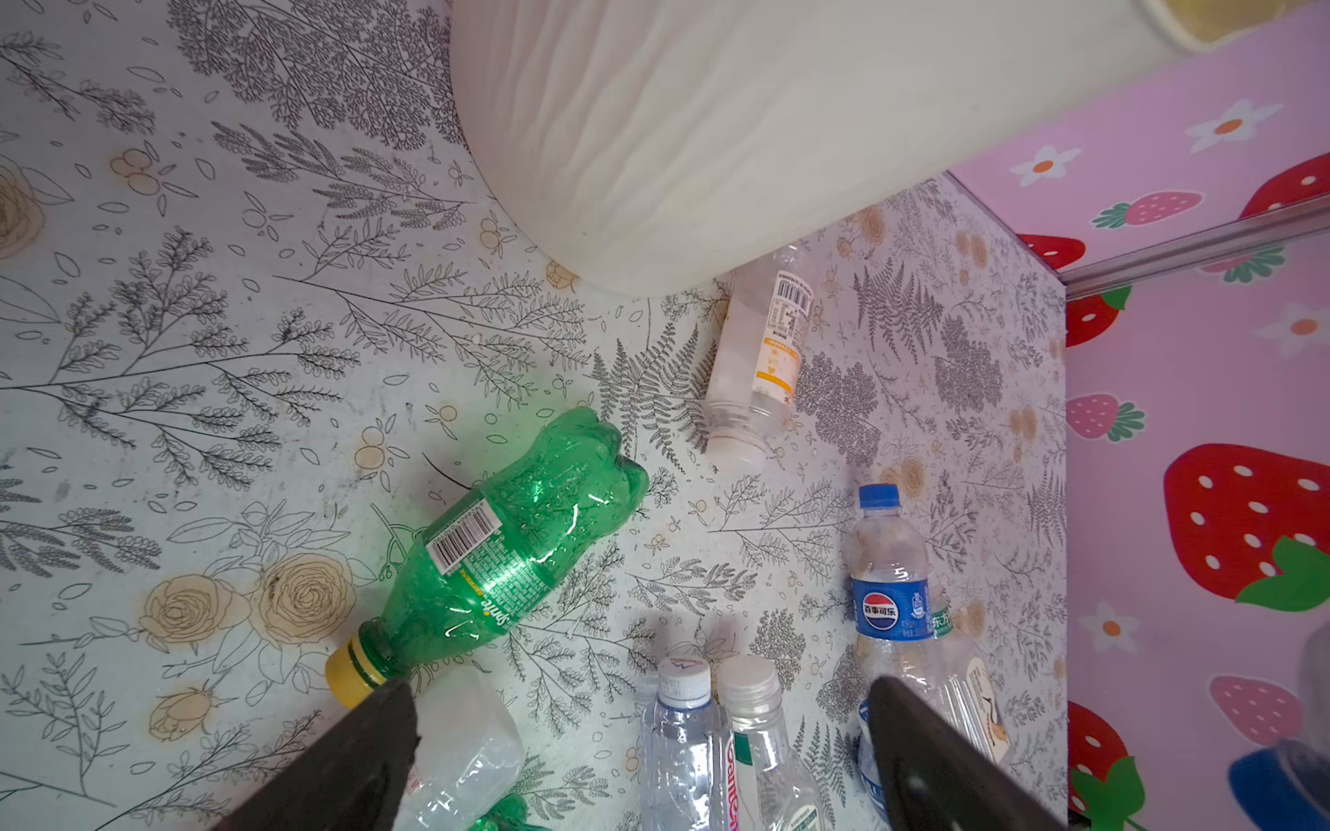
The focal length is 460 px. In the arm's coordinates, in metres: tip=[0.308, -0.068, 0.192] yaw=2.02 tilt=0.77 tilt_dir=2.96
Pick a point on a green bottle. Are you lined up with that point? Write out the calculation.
Green bottle: pixel (496, 552)
Spot straight below the gripper: (496, 596)
Offset right in the image ≈ -0.002 m
Offset up in the image ≈ 0.019 m
Image right, in the arm's axes = (cos(yaw), sin(yaw)) = (cos(2.02), sin(2.02)) = (-0.434, 0.901)
Image up, in the arm's axes = (-sin(yaw), cos(yaw)) = (-0.901, -0.434)
Move = offset right × image right + offset up × image up = -0.002 × (-0.434, 0.901) + 0.019 × (-0.901, -0.434) = (-0.016, -0.010) m
New position = tip + move = (0.308, -0.068) + (-0.016, -0.010) = (0.292, -0.078) m
Distance to move = √((-0.016)² + (-0.010)²) = 0.019 m
Lined up (within 0.02 m)? 0.019 < 0.02, so yes
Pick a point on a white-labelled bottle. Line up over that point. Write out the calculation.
White-labelled bottle: pixel (764, 336)
Spot straight below the gripper: (496, 596)
Offset right in the image ≈ 0.168 m
Offset up in the image ≈ 0.139 m
Image right, in the arm's axes = (cos(yaw), sin(yaw)) = (cos(2.02), sin(2.02)) = (-0.434, 0.901)
Image up, in the arm's axes = (-sin(yaw), cos(yaw)) = (-0.901, -0.434)
Move = offset right × image right + offset up × image up = 0.168 × (-0.434, 0.901) + 0.139 × (-0.901, -0.434) = (-0.198, 0.091) m
New position = tip + move = (0.308, -0.068) + (-0.198, 0.091) = (0.110, 0.023) m
Distance to move = √((-0.198)² + 0.091²) = 0.218 m
Lined up already (within 0.02 m)? 0.218 ≥ 0.02, so no
